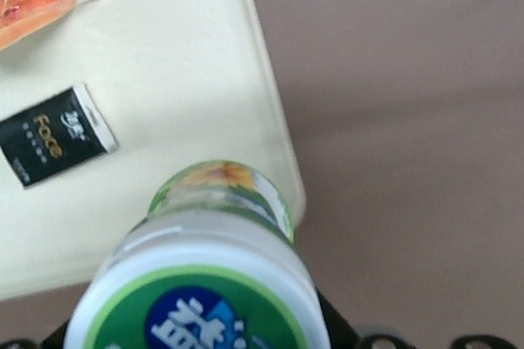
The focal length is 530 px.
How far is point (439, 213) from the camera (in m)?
0.407
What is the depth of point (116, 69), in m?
0.393
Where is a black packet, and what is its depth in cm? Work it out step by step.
Pixel: (61, 133)
Endpoints: (7, 159), (99, 115)
Size in pixels = √((99 − 7)² + (159 − 115)²) = 102 px
Real size ≈ 7.3 cm
Distance from the camera = focal length × real size / size in pixels = 530 × 7.3 / 102 = 37.9 cm
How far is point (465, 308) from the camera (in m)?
0.423
